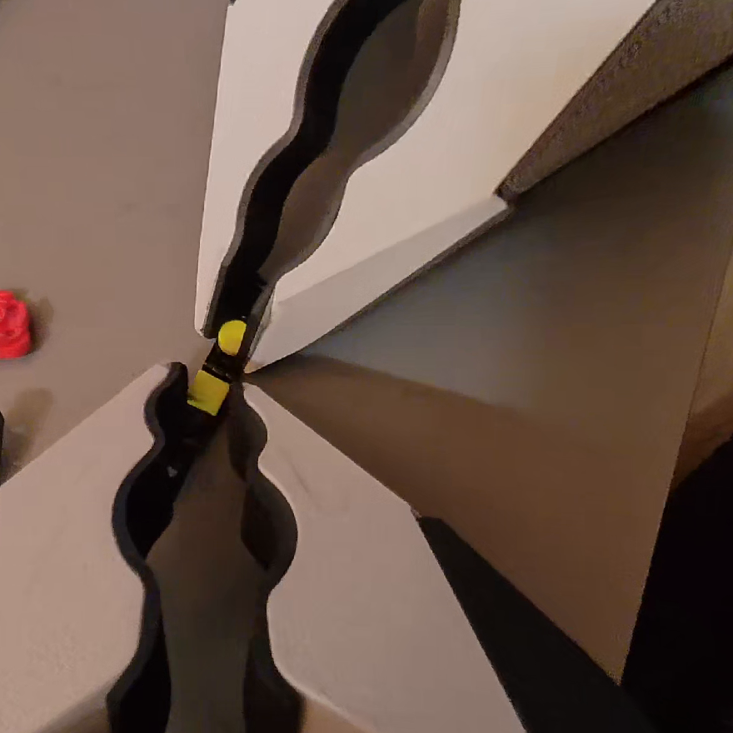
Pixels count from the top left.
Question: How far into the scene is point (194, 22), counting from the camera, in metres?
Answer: 0.189 metres

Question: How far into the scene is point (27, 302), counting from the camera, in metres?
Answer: 0.151 metres

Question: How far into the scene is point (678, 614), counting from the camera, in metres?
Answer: 0.165 metres

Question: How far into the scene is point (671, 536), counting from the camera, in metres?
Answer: 0.181 metres

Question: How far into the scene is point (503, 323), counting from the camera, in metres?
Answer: 0.178 metres

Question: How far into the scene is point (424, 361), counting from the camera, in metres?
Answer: 0.170 metres

